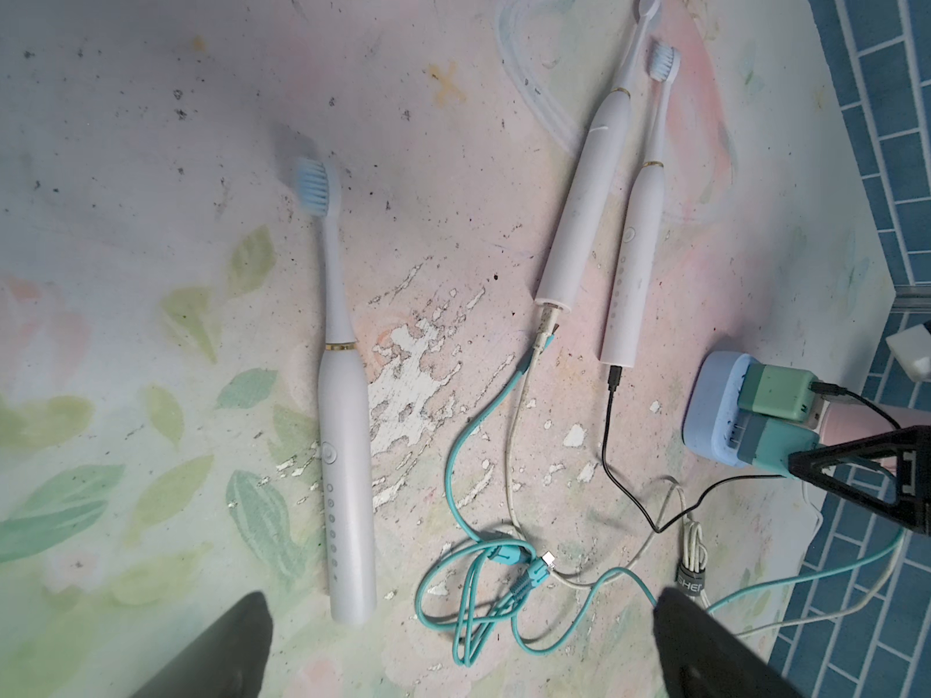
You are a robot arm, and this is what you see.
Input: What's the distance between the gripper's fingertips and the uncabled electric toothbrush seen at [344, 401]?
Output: 11.1 centimetres
